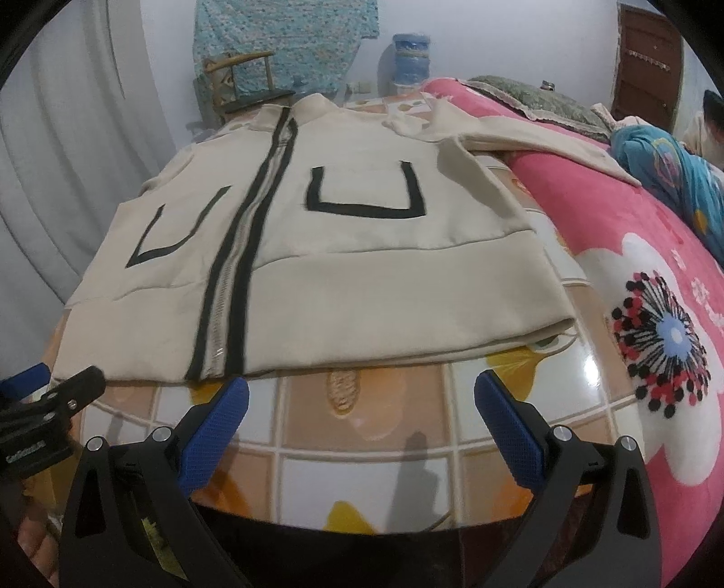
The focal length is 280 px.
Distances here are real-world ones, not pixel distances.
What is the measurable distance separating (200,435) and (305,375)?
0.094 meters

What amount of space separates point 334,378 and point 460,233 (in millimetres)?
146

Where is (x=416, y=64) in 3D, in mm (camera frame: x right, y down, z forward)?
(379, -1541, 1318)

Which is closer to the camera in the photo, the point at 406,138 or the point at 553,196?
the point at 553,196

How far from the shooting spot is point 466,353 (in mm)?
158

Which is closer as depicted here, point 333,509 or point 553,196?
point 333,509

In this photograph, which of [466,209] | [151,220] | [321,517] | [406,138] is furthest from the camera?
[406,138]

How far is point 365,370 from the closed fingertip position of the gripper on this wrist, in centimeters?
3.4

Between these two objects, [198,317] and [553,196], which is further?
[553,196]

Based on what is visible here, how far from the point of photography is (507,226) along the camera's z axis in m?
0.201

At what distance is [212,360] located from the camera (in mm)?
160

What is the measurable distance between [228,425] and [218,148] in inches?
20.08

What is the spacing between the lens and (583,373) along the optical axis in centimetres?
12.7

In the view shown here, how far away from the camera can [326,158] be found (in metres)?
0.330

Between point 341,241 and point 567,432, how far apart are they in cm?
20.5

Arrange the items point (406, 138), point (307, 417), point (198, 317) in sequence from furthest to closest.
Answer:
point (406, 138) → point (198, 317) → point (307, 417)

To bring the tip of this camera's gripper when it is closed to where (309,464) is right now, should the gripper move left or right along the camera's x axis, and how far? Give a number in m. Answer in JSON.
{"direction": "left", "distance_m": 0.028}

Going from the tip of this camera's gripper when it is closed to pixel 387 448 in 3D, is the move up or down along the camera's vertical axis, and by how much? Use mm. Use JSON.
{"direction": "down", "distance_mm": 42}

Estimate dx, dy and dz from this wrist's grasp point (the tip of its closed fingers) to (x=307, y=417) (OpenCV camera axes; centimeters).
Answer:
(-3.0, 3.0, 1.6)

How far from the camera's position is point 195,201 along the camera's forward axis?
0.297m

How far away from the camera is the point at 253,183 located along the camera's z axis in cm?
30.6

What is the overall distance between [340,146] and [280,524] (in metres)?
0.415

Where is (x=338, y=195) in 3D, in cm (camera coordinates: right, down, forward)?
(-2.1, -10.6, 26.9)

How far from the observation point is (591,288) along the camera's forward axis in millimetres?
163

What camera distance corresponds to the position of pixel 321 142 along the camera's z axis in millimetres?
366

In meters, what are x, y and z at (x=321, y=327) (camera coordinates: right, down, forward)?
(-0.024, 0.017, 0.175)

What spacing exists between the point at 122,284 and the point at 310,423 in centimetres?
25.0
